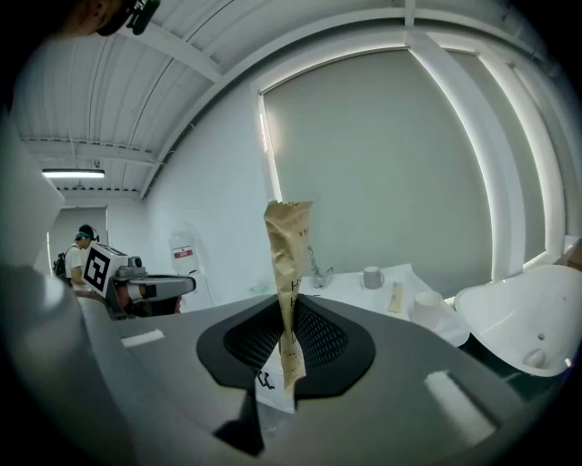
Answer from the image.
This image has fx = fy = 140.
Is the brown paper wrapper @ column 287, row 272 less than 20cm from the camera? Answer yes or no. Yes.
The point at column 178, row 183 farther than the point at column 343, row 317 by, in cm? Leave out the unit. 140
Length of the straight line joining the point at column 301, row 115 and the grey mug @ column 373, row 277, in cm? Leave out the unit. 121
